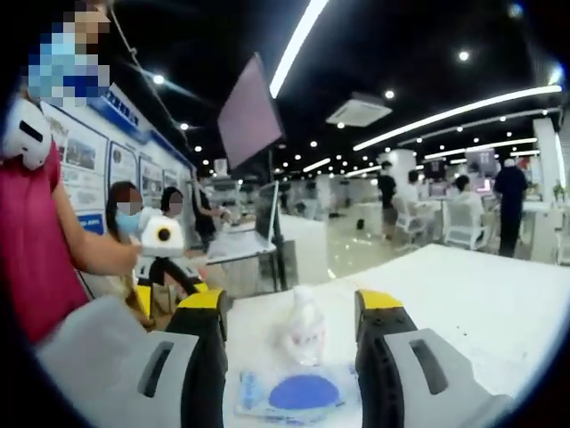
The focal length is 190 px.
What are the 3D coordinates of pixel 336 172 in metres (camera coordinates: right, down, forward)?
(1.289, -1.027, 4.993)

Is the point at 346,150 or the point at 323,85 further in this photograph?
the point at 346,150

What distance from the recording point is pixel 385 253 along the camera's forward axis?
2.929 metres

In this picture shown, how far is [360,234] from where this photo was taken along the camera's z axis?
460.7 centimetres

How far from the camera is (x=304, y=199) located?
4937mm

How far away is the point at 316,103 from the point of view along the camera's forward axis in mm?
3005

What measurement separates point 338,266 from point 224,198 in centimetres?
335.5

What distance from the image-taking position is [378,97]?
8.426 ft

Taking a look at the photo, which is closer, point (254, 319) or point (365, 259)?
point (254, 319)

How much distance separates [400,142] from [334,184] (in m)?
2.378

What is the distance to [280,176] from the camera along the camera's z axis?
190.71 inches

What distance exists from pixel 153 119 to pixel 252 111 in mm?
2844

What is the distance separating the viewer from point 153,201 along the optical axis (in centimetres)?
243.9

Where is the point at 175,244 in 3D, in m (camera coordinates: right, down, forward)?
(-0.187, 0.057, 0.270)

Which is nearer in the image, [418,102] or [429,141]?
[418,102]

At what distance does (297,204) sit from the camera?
4.920 metres

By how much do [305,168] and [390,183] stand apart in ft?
7.780
